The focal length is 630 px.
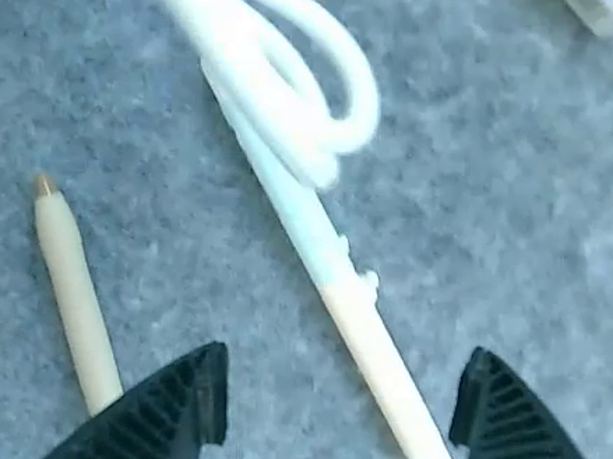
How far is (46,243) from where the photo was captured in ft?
0.56

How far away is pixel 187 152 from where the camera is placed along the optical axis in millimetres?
175

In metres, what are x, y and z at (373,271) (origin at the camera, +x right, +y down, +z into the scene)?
(0.019, 0.012, 0.183)

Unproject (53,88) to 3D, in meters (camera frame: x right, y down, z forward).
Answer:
(-0.069, -0.039, 0.170)

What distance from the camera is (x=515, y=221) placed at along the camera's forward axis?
0.18 metres

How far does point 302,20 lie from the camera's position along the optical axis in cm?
16.5

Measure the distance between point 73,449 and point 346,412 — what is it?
0.11 meters

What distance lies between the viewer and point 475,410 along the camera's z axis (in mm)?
109

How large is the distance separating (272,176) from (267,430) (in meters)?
0.08

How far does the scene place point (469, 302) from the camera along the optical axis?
0.610 feet

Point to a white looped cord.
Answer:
[279, 63]

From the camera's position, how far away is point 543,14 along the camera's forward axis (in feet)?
0.57

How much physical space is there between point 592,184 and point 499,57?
4.5 centimetres

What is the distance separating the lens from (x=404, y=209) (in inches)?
7.12
